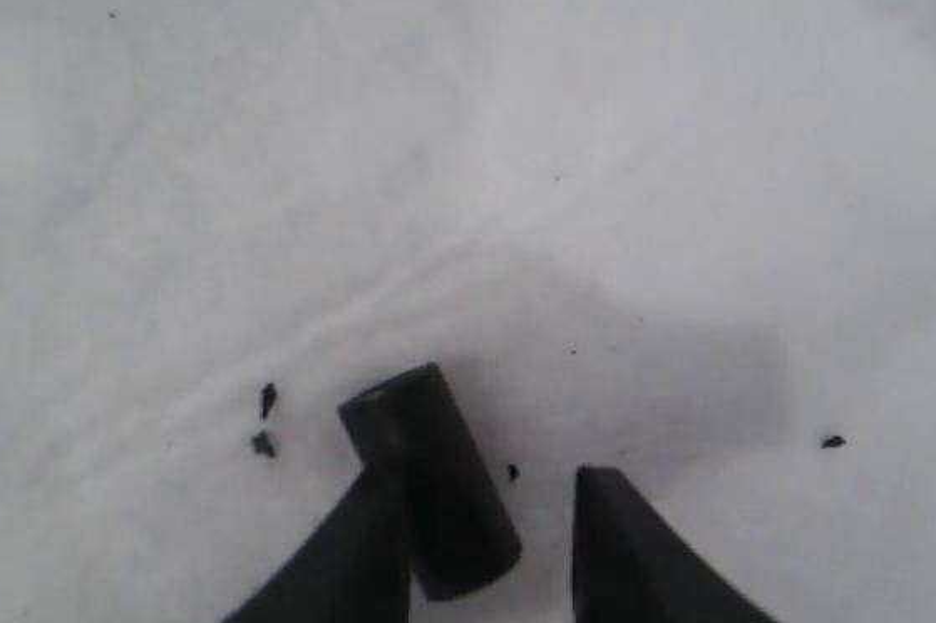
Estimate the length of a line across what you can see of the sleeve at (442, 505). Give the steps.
Physical span ~ 3.5 cm
Edges: (385, 382), (481, 587)
Span in the image = sqrt((481 - 385)**2 + (587 - 382)**2) = 226 px
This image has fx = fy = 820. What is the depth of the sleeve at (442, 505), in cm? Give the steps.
Depth = focal length * physical span / span in the image = 820 * 3.5 / 226 = 12.7 cm
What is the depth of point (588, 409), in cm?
14.7
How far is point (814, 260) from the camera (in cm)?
16.1
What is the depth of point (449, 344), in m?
0.142
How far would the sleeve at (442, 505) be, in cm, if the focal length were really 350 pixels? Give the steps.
Depth = focal length * physical span / span in the image = 350 * 3.5 / 226 = 5.4 cm
